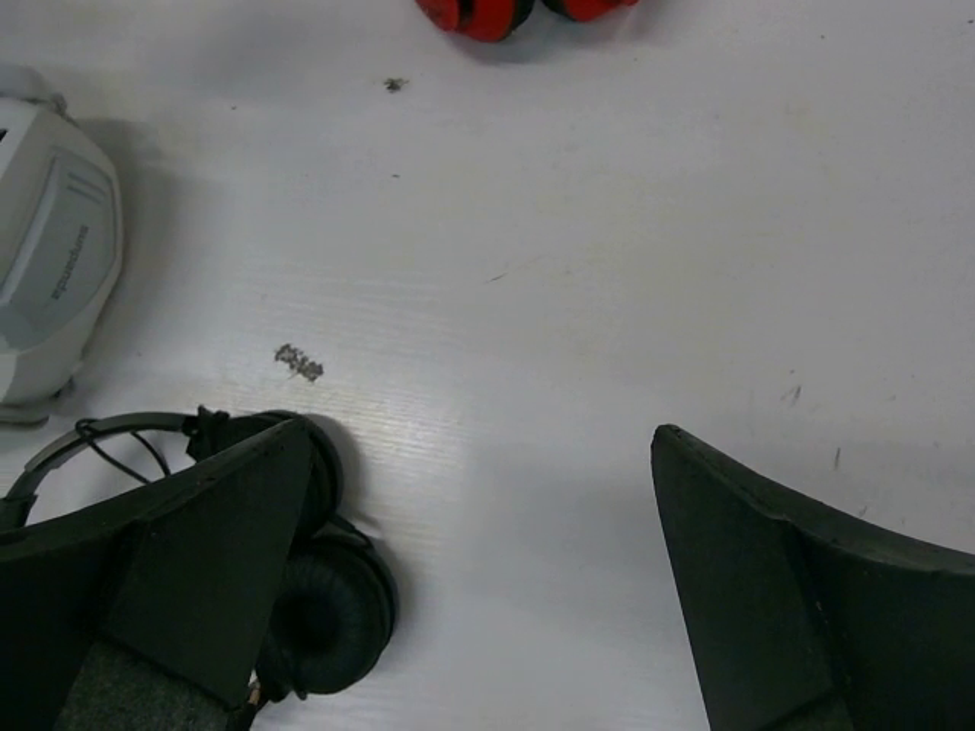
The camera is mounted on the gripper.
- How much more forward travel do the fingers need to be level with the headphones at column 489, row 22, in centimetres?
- approximately 24.7 centimetres
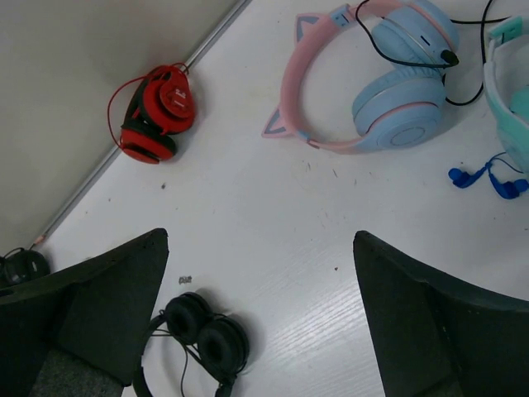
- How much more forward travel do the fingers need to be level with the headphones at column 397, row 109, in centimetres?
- approximately 16.8 centimetres
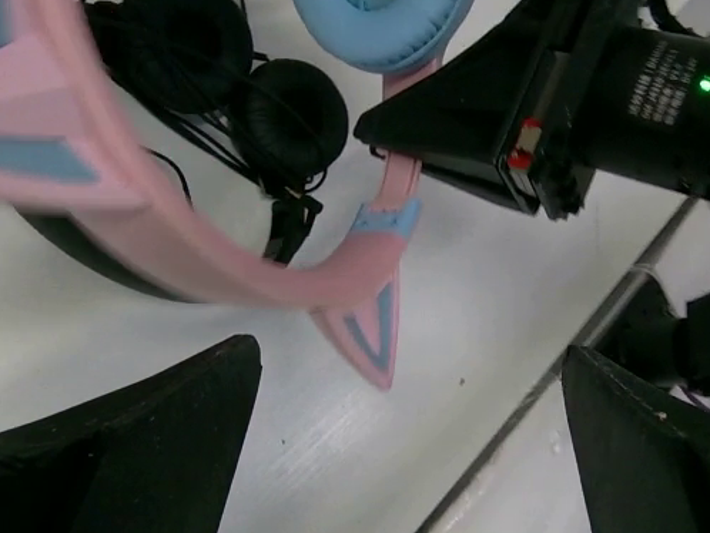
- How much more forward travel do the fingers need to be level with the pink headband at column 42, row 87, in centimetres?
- approximately 1.8 centimetres
